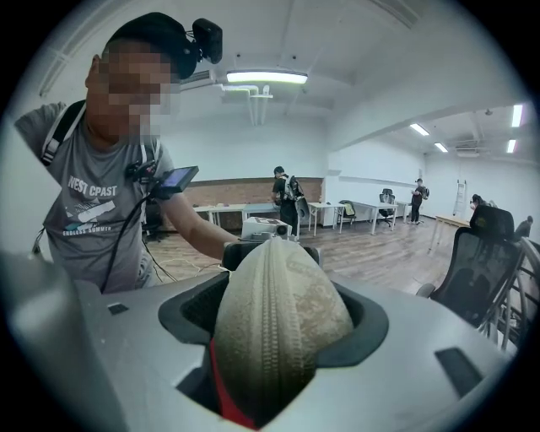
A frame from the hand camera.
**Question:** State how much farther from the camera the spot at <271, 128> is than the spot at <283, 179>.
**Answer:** 0.72 metres

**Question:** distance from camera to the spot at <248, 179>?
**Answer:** 3.56 metres

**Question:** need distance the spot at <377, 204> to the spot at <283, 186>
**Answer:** 3.20 metres

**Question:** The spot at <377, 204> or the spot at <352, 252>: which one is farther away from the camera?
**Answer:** the spot at <377, 204>

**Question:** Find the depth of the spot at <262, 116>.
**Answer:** 2.67 metres

